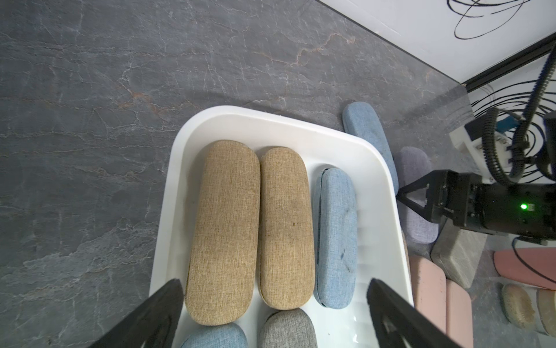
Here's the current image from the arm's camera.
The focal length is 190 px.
Between the storage box @ [382, 180] and the table @ [90, 120], which is further from where the shot was taken?

The storage box

The table @ [90, 120] to the storage box @ [382, 180], how far? (Unit: cm)

About 32.5 cm

How far into the scene is the spot at pixel [378, 248], counting from the camera? (Unit: cm)

About 24.6 cm

